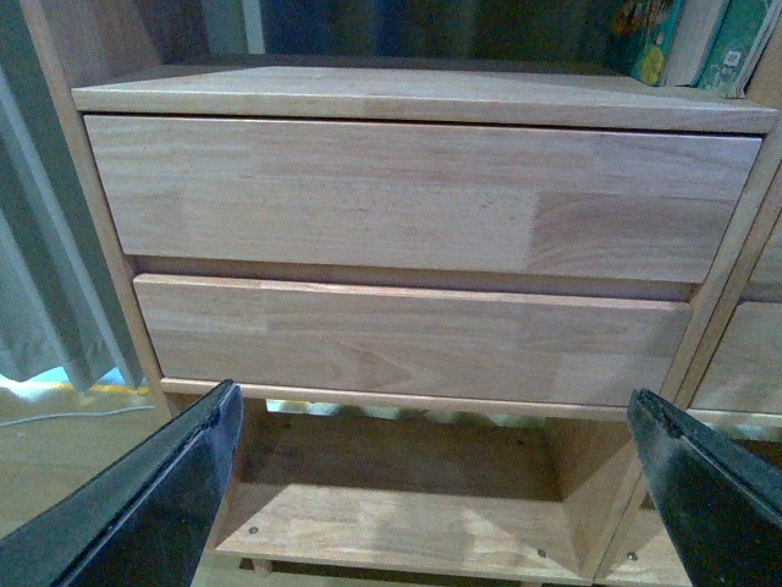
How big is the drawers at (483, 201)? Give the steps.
Real size ≈ 54.5 cm
Opposite edges: (104, 187), (731, 211)
Size in the image = √((731 - 104)² + (211 - 187)²) = 627 px
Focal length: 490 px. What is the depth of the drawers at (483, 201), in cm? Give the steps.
Distance from the camera = focal length × real size / size in the image = 490 × 54.5 / 627 = 42.6 cm
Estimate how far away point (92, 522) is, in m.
0.063
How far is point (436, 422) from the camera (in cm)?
95.6
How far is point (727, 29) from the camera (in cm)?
41.4
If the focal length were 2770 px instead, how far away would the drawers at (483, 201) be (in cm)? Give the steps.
Distance from the camera = focal length × real size / size in the image = 2770 × 54.5 / 627 = 240.8 cm
